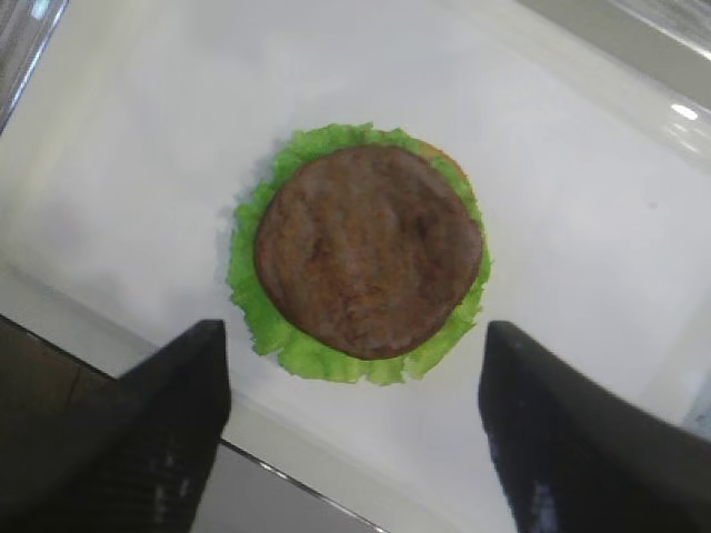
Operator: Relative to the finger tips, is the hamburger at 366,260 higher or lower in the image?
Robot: Higher.
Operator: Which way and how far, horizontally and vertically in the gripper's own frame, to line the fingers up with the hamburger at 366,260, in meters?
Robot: Right by 0.004 m, down by 0.021 m.
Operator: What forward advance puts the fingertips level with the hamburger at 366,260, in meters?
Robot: 0.109 m.
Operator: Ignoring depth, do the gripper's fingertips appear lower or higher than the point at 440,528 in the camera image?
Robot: Higher.
